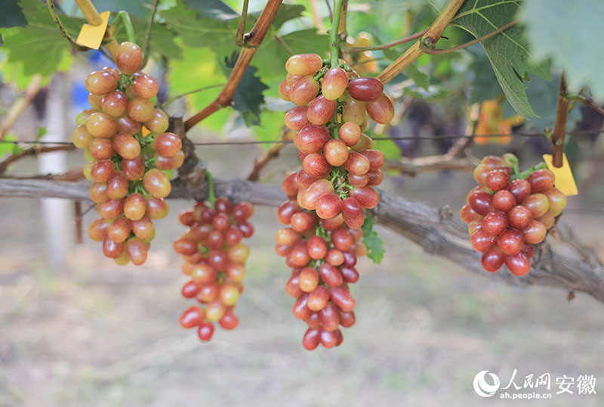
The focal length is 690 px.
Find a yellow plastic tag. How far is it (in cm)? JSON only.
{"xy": [562, 175], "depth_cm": 71.1}
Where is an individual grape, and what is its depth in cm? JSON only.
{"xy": [303, 64], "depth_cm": 54.7}
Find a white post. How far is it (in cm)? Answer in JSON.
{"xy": [56, 166], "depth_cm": 211.8}
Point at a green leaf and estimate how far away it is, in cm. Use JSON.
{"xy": [247, 92], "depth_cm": 79.3}
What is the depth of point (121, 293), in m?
2.079
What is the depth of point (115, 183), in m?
0.639
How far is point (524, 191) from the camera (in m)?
0.650
